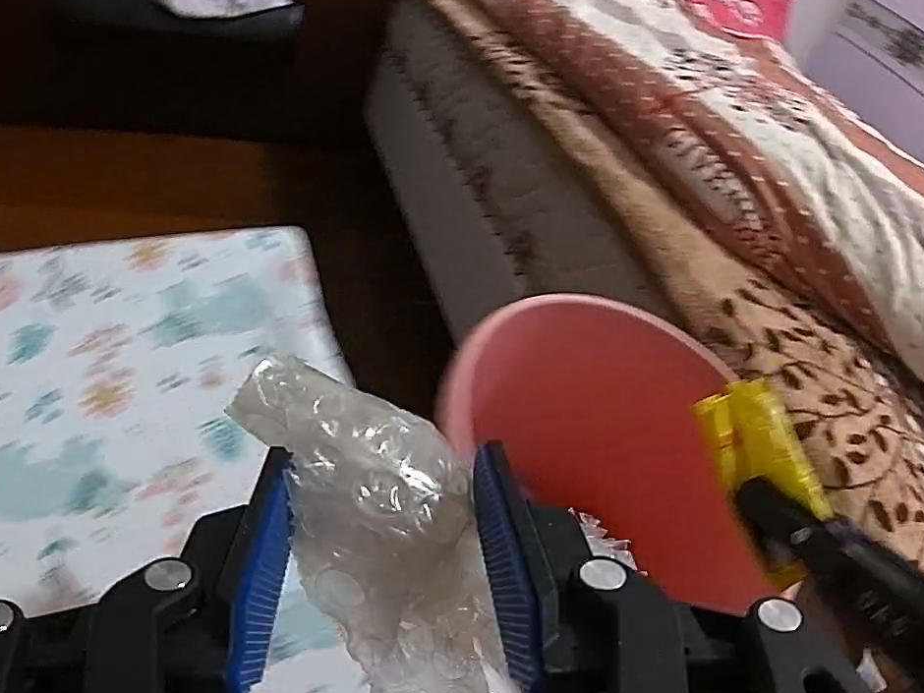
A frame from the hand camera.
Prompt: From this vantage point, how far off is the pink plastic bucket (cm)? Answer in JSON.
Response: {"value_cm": 38.3}

